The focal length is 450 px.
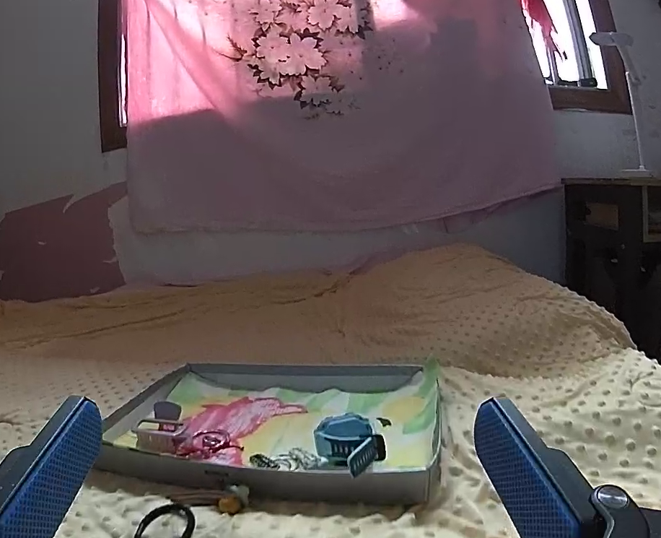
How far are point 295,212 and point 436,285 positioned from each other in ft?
1.741

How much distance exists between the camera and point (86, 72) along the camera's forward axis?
4.147 feet

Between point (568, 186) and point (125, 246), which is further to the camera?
point (125, 246)

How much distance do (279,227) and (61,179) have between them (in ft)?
2.674

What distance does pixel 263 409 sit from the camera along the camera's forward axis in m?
0.522

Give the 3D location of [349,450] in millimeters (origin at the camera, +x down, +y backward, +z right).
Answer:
(154, -357, 19)

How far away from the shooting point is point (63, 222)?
136.3 centimetres

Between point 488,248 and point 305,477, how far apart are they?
3.565 ft

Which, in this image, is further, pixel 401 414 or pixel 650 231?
pixel 650 231

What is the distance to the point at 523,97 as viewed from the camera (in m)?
1.169

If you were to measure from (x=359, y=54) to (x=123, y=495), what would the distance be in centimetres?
125.3

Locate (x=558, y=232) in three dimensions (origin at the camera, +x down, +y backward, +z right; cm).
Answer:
(-11.1, -124.4, 70.7)

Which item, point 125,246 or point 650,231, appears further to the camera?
point 125,246

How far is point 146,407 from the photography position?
1.670 ft

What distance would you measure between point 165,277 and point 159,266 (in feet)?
0.137

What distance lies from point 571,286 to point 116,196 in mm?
1481

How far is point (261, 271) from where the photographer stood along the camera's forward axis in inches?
52.74

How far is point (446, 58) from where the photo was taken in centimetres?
118.6

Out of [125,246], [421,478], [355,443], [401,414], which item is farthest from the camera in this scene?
[125,246]

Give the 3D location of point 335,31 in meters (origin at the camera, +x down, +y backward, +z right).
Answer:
(-0.719, -1.213, 0.031)

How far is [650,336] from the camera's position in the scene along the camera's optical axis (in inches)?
34.31

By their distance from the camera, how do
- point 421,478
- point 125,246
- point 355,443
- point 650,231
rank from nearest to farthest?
point 421,478, point 355,443, point 650,231, point 125,246

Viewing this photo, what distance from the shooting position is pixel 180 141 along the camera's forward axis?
1.282m
